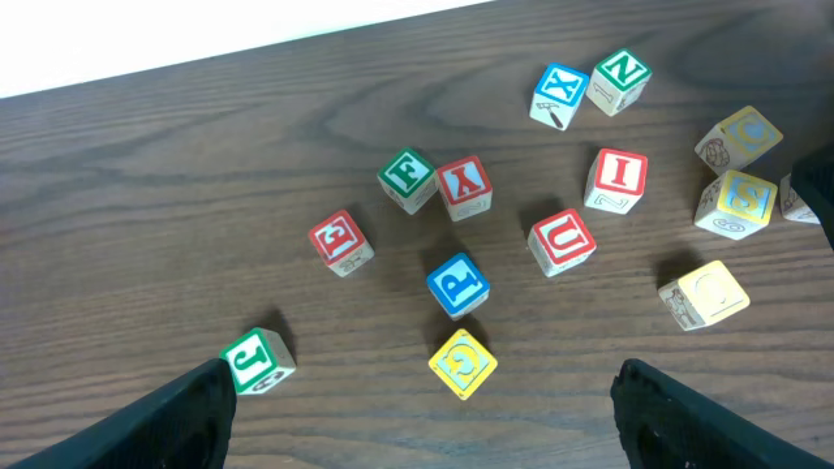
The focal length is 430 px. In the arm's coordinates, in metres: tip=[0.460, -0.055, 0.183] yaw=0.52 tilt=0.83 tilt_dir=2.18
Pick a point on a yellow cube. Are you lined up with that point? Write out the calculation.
Yellow cube: pixel (461, 362)
Spot straight below the gripper: (446, 393)
Offset right in the image ~ 0.011 m
Offset up in the image ~ 0.017 m
Image right, in the arm's axes = (cos(yaw), sin(yaw)) = (cos(0.52), sin(0.52)) = (0.868, 0.497)
Image up, in the arm's axes = (-sin(yaw), cos(yaw)) = (-0.497, 0.868)
Move = offset right * image right + offset up * image up = 0.011 * (0.868, 0.497) + 0.017 * (-0.497, 0.868) = (0.001, 0.020) m
New position = tip + move = (0.460, -0.055) + (0.001, 0.020) = (0.461, -0.035) m
Distance to move = sqrt(0.001**2 + 0.020**2) = 0.02002 m
Lined up (within 0.02 m)? 0.02002 >= 0.02, so no
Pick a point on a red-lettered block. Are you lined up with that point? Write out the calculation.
Red-lettered block: pixel (336, 239)
Spot straight below the gripper: (446, 393)
Offset right in the image ~ -0.070 m
Offset up in the image ~ 0.095 m
Image right, in the arm's axes = (cos(yaw), sin(yaw)) = (cos(0.52), sin(0.52)) = (0.868, 0.497)
Image up, in the arm's axes = (-sin(yaw), cos(yaw)) = (-0.497, 0.868)
Move = offset right * image right + offset up * image up = -0.070 * (0.868, 0.497) + 0.095 * (-0.497, 0.868) = (-0.108, 0.048) m
New position = tip + move = (0.460, -0.055) + (-0.108, 0.048) = (0.352, -0.007) m
Distance to move = sqrt((-0.108)**2 + 0.048**2) = 0.118 m
Lined up (within 0.02 m)? 0.118 >= 0.02, so no
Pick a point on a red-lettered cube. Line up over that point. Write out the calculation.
Red-lettered cube: pixel (464, 181)
Spot straight below the gripper: (446, 393)
Offset right in the image ~ 0.016 m
Offset up in the image ~ 0.133 m
Image right, in the arm's axes = (cos(yaw), sin(yaw)) = (cos(0.52), sin(0.52)) = (0.868, 0.497)
Image up, in the arm's axes = (-sin(yaw), cos(yaw)) = (-0.497, 0.868)
Move = offset right * image right + offset up * image up = 0.016 * (0.868, 0.497) + 0.133 * (-0.497, 0.868) = (-0.052, 0.123) m
New position = tip + move = (0.460, -0.055) + (-0.052, 0.123) = (0.408, 0.068) m
Distance to move = sqrt((-0.052)**2 + 0.123**2) = 0.134 m
Lined up already (within 0.02 m)? 0.134 >= 0.02, so no
